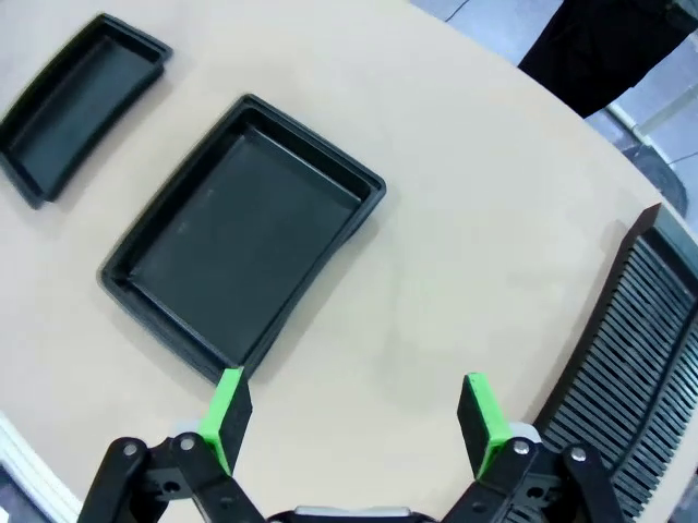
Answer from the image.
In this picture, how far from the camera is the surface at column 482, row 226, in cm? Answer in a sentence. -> Relative to the camera, the surface at column 482, row 226 sits at a depth of 31 cm.
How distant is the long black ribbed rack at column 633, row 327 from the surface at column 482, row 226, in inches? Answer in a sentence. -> A straight line from the surface at column 482, row 226 to the long black ribbed rack at column 633, row 327 would be 7 in long.
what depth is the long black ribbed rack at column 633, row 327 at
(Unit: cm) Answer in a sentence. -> The camera sees the long black ribbed rack at column 633, row 327 at a depth of 28 cm.
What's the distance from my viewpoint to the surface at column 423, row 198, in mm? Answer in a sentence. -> The surface at column 423, row 198 is at a depth of 310 mm.
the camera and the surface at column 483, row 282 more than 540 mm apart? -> No.
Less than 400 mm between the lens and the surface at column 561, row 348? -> Yes.
